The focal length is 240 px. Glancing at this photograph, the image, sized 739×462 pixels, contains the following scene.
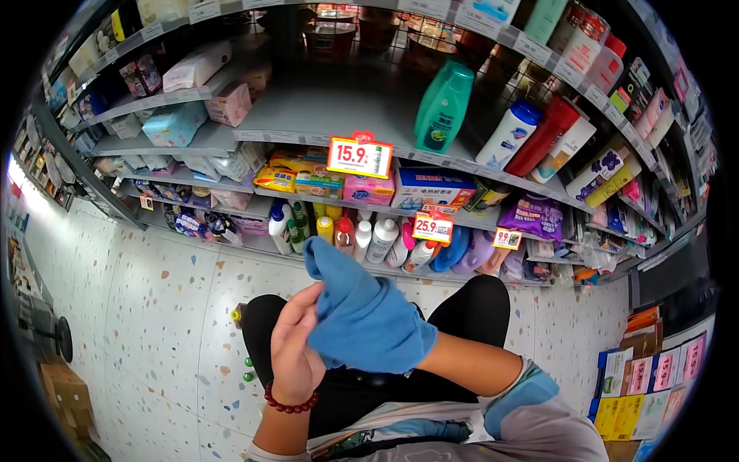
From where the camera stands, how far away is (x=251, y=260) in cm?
91.7

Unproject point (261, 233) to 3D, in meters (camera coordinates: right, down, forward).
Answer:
(-0.399, 0.017, 0.848)

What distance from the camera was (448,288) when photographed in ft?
3.221

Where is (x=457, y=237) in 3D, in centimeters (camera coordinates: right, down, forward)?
(29.9, 2.8, 73.8)

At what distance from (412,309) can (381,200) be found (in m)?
0.313

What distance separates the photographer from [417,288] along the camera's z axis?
95.7 cm

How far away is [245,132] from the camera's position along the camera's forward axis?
360 millimetres

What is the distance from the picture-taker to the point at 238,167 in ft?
1.560

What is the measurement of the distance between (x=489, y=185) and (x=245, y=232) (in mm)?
832

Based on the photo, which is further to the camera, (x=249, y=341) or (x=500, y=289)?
(x=500, y=289)

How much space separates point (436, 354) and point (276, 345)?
0.633ft

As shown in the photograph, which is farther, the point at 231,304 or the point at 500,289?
the point at 231,304

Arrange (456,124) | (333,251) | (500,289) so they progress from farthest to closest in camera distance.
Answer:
(500,289), (456,124), (333,251)

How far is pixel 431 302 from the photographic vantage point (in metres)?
0.929

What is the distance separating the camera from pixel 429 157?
1.263 feet

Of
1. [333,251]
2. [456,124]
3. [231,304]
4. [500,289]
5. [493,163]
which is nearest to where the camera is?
[333,251]

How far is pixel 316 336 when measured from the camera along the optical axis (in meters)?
0.221

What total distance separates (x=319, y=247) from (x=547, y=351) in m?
1.361

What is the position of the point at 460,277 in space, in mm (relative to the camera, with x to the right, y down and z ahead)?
(378, 193, 881)

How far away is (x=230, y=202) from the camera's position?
614 mm

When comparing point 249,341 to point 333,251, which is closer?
point 333,251

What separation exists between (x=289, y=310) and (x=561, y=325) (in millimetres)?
1502

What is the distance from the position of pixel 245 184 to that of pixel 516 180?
61.0cm
